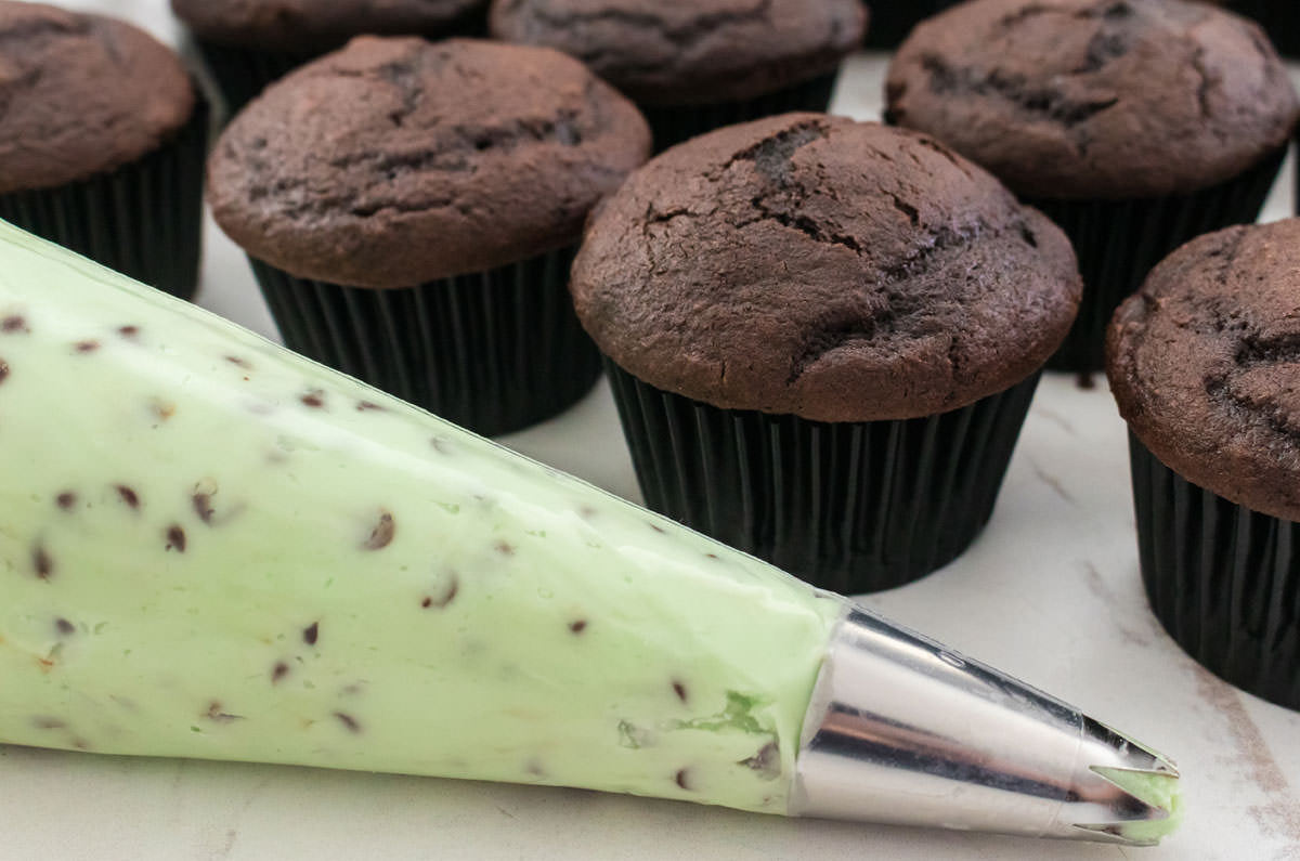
Depth of the chocolate cupcake at pixel (824,340) from the viewer (cm)? Reply in plain English.
Approximately 26.1 cm.
Longest visible extent of the metal piping tip (cm)? Reply in plain English.
Approximately 4.7 cm.
What would you say the width of the chocolate cupcake at pixel (824,340) is (cm)? Reply in plain English.
Looks like 6.8 cm.
Between the metal piping tip and the pleated paper liner at pixel (824,481), what's closest to the camera? Reply in plain English.
That's the metal piping tip.
